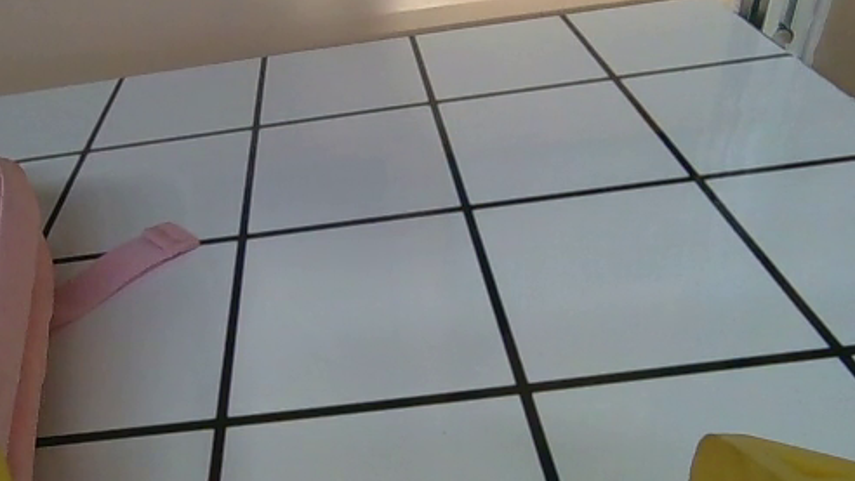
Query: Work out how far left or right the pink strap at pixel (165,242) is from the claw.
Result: left by 3.0 in
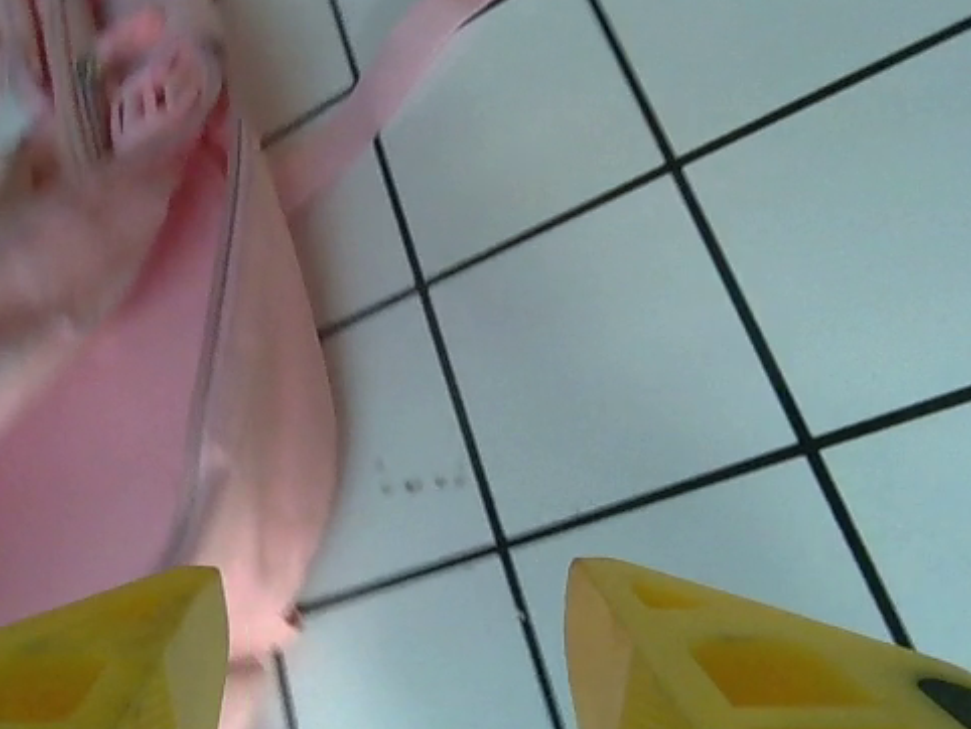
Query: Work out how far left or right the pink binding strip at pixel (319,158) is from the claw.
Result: left by 1.1 in
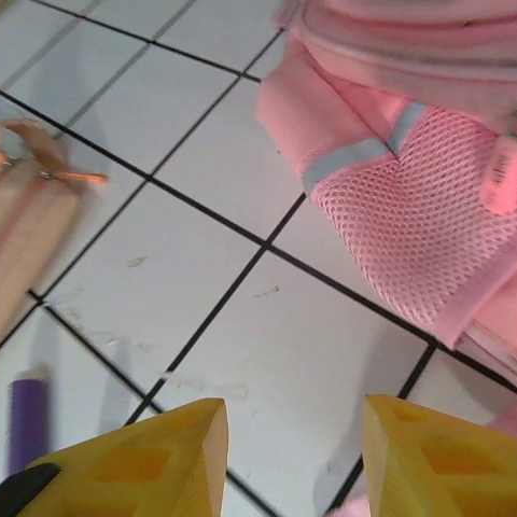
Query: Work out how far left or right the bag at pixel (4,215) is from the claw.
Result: left by 6.5 in
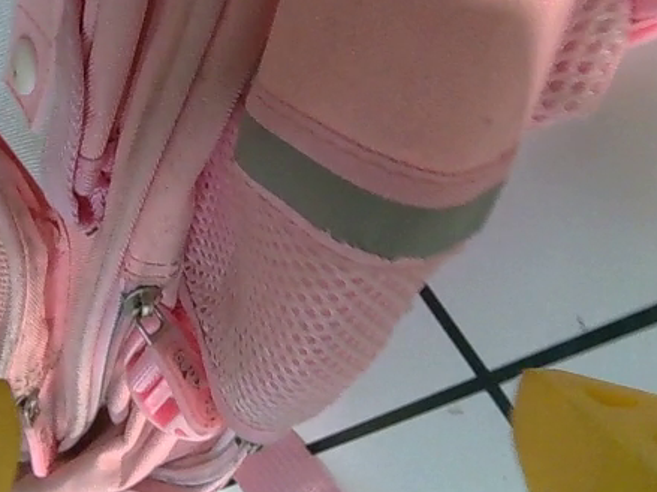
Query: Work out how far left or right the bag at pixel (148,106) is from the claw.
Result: left by 0.9 in
